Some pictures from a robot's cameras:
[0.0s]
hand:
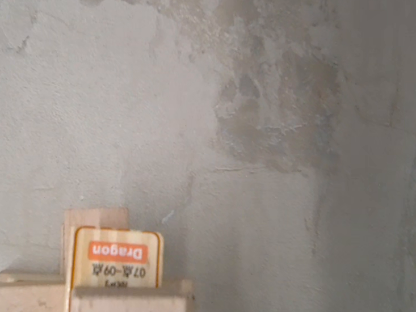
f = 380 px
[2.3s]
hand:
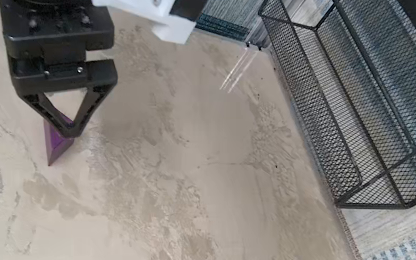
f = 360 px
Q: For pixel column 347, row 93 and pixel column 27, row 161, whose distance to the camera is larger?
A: pixel column 347, row 93
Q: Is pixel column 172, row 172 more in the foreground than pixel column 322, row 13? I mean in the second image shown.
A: yes
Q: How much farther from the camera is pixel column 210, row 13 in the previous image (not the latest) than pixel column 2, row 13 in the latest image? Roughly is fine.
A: 0.03 m
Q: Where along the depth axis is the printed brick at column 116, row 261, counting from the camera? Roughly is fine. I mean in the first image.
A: about 0.11 m
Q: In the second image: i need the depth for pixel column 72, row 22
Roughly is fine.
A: about 0.22 m
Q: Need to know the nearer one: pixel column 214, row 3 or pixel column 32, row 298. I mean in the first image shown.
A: pixel column 32, row 298
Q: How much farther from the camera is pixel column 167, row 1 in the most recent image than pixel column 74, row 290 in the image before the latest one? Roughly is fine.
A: 0.17 m
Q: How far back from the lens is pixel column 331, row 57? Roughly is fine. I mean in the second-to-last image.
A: about 0.27 m
